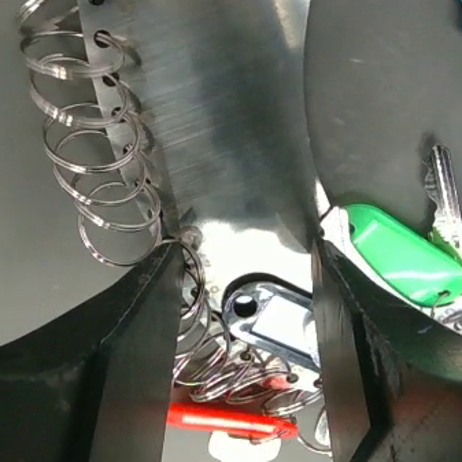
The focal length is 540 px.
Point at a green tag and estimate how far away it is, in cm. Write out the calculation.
Position in the image: (418, 270)
Opposite edges: (385, 279), (415, 233)
Span in pixels = √((415 - 385)² + (279 - 233)²) = 55 px
Real span ≈ 1.6 cm
Distance from the camera = focal length × real span / span in pixels = 540 × 1.6 / 55 = 15.7 cm
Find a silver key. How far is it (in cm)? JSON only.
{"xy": [239, 455], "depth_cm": 18.5}
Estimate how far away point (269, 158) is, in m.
0.14
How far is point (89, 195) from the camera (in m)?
0.14
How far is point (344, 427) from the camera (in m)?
0.10
